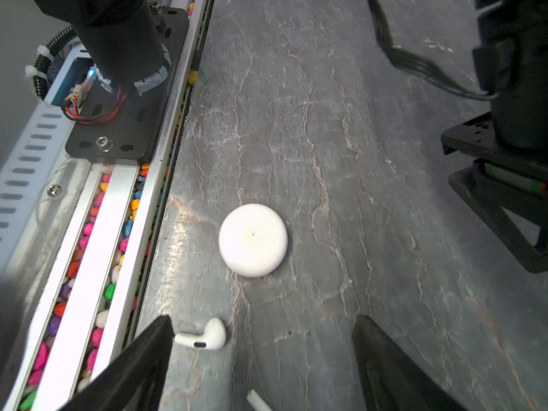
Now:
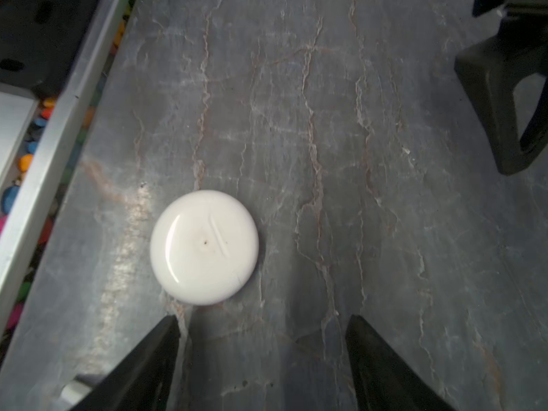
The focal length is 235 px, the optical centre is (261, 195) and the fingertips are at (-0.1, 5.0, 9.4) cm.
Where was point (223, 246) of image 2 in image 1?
[264, 236]
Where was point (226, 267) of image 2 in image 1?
[268, 249]
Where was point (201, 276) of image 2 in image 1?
[252, 256]
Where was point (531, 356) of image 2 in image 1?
[522, 305]
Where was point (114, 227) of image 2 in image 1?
[193, 236]
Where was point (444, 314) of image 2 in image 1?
[438, 276]
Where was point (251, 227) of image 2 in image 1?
[281, 224]
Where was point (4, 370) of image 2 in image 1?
[130, 336]
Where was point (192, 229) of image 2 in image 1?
[243, 228]
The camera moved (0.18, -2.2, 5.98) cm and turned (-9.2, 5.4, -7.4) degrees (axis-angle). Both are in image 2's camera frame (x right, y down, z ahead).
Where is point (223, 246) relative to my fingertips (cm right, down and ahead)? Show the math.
In image 1: (264, 236)
Lens distortion: small
Corrected for the turn = (264, 236) rotated by (9.2, -5.4, 7.4) degrees = (239, 197)
Parallax in y = 197 - 246 = -49 px
Pixels from centre = 197 - 195 = 2 px
Depth = (focal length * move down - pixels from centre * move ahead) / parallax = (235 * (-2.2) - 2 * 5.98) / (-49) = (-517 - 11.96) / (-49) = -528.96 / (-49) = 10.8 cm
Right of the camera ≈ -1.8 cm
Down from the camera ≈ 2.2 cm
From the fingertips = (right, down, depth) - fingertips = (-1.8, 2.2, 10.8) - (-0.1, 5.0, 9.4) = (-1.7, -2.8, 1.4) cm
Would the fingertips close on that exact spot? no
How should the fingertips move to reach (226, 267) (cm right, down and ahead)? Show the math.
In image 1: (268, 249)
Lens distortion: small
Corrected for the turn = (268, 249) rotated by (9.2, -5.4, 7.4) degrees = (241, 210)
Parallax in y = 210 - 267 = -57 px
Pixels from centre = 210 - 195 = 15 px
Depth = (focal length * move down - pixels from centre * move ahead) / parallax = (235 * (-2.2) - 15 * 5.98) / (-57) = (-517 - 89.7) / (-57) = -606.7 / (-57) = 10.6 cm
Right of the camera = (x - centre x) * depth / focal length = (226 - 261) * 10.6 / 235 = -1.6 cm
Down from the camera = (y - centre y) * depth / focal length = (267 - 195) * 10.6 / 235 = 3.2 cm
From the fingertips = (right, down, depth) - fingertips = (-1.6, 3.2, 10.6) - (-0.1, 5.0, 9.4) = (-1.5, -1.8, 1.2) cm
Would the fingertips close on that exact spot? no
